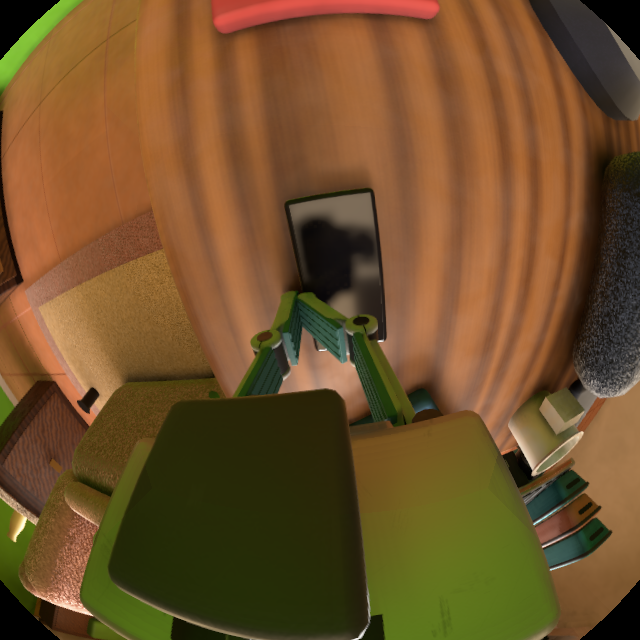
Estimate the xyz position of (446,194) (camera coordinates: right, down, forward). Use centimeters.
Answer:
(9.1, -9.0, 14.7)

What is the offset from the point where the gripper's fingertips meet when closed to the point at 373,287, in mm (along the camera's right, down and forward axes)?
(45, -19, 1)

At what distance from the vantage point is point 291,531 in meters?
0.018

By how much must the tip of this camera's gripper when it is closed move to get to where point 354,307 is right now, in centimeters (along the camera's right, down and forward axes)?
(3.2, -0.5, 0.9)

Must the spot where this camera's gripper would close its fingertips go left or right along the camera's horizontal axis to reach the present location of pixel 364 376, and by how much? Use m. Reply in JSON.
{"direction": "right", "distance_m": 0.025}

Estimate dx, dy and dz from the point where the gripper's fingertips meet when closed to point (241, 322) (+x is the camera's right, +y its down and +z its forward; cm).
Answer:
(-5.8, 0.6, 2.3)

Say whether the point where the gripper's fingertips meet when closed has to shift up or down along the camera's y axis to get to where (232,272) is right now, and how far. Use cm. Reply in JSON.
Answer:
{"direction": "up", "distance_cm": 3.1}

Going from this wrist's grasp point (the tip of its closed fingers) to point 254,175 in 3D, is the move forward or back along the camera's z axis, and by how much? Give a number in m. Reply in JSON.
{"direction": "back", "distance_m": 0.030}

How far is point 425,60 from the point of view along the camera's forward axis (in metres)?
0.095

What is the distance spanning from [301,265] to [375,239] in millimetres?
53

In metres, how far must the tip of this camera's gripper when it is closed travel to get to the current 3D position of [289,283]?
0.029

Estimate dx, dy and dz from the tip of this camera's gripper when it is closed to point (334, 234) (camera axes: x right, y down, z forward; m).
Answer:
(0.016, -0.052, -0.017)

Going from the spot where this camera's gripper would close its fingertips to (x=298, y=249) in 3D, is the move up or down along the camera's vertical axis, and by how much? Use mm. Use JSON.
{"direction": "up", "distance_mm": 43}

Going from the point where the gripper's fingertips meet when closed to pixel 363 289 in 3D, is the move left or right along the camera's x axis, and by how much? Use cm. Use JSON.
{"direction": "right", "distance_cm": 3.7}

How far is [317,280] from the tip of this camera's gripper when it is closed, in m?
0.024

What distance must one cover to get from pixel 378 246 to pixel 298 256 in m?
0.055

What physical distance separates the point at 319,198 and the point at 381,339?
0.117m

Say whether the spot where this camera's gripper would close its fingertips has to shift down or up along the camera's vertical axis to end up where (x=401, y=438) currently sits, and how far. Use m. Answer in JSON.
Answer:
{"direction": "down", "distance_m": 0.030}

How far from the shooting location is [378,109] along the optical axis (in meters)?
0.120

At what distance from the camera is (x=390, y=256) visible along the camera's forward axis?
0.560 ft
